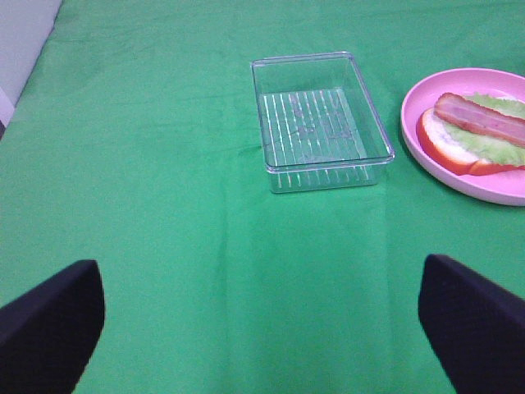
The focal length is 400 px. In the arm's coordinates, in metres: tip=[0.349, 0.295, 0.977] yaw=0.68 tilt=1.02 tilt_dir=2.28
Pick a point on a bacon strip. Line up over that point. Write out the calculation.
Bacon strip: pixel (474, 118)
Spot straight below the gripper: below the image
Offset right in the image ≈ 0.243 m
Offset up in the image ≈ 0.292 m
Image right, in the arm's axes = (cos(yaw), sin(yaw)) = (cos(0.68), sin(0.68)) = (0.778, 0.629)
Image up, in the arm's axes = (-sin(yaw), cos(yaw)) = (-0.629, 0.778)
Move = offset right · image right + offset up · image up = 0.243 · (0.778, 0.629) + 0.292 · (-0.629, 0.778) = (0.005, 0.380) m
New position = tip + move = (0.349, 0.295) + (0.005, 0.380) = (0.354, 0.675) m
Distance to move = √(0.005² + 0.380²) = 0.380 m
Lined up before the move (within 0.02 m)? 0.380 ≥ 0.02, so no
